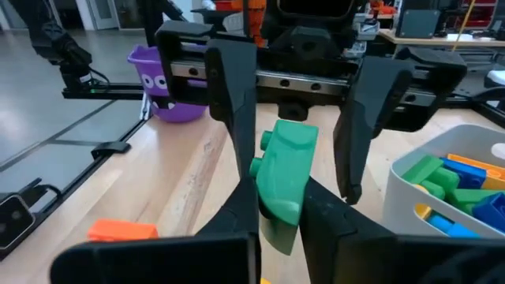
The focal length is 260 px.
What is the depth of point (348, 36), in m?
0.156
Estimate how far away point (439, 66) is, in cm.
14.2
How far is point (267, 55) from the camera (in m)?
0.157
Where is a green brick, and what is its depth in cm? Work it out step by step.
Location: (285, 183)
Endpoints: (254, 179), (304, 191)
Span in the image = sqrt((304 - 254)**2 + (191 - 179)**2) = 51 px
True span ~ 1.8 cm
Distance = focal length * true span / span in the image = 260 * 1.8 / 51 = 9.2 cm
